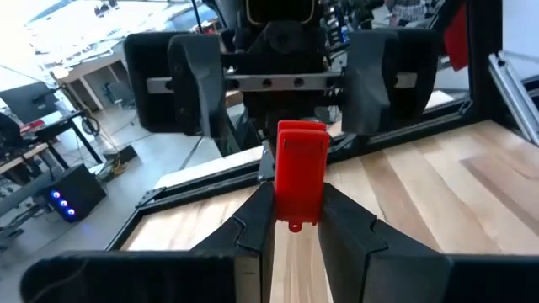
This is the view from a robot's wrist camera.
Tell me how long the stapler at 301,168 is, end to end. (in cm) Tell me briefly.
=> 4.0 cm.
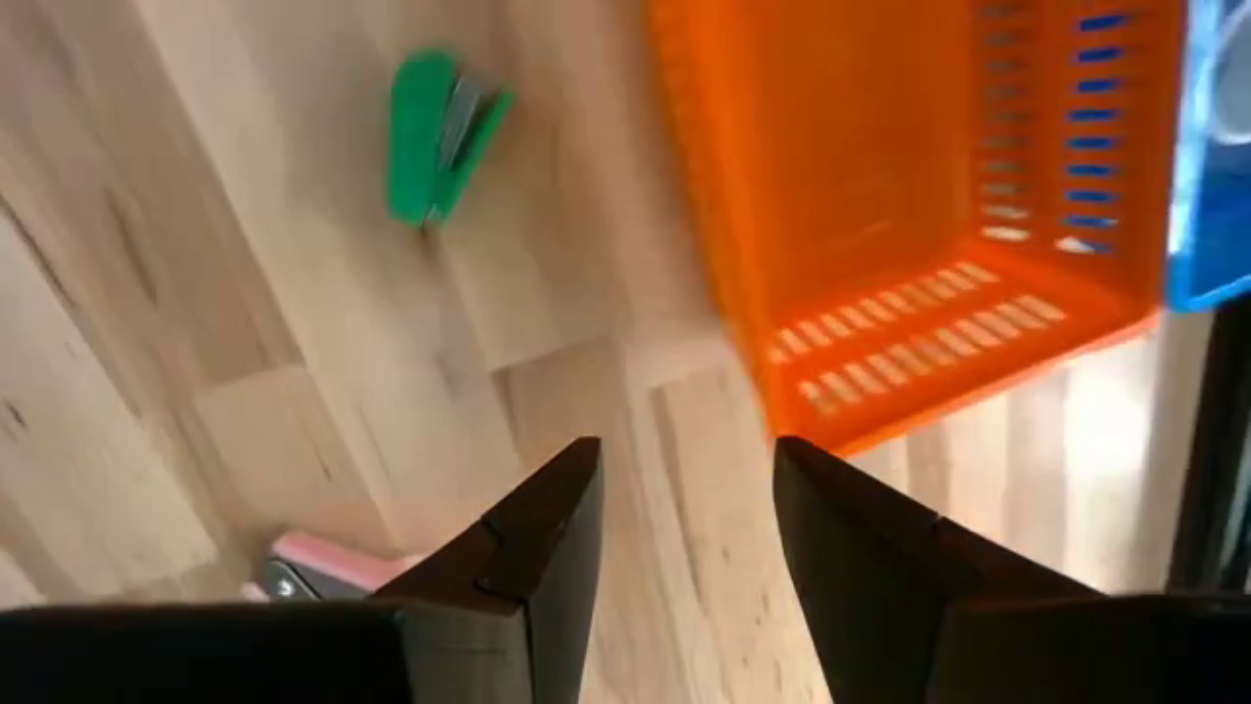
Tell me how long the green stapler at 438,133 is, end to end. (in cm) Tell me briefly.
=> 3.6 cm.
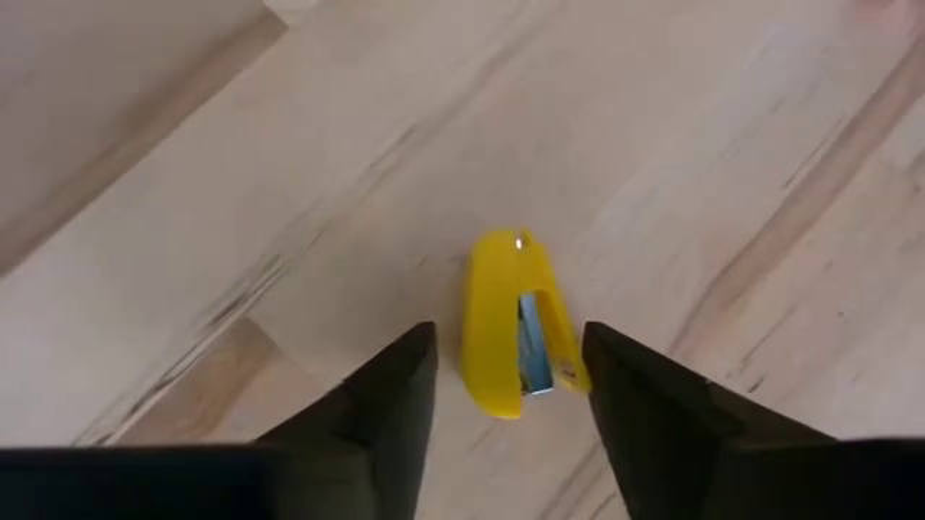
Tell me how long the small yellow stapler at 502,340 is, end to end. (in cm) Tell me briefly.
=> 3.5 cm.
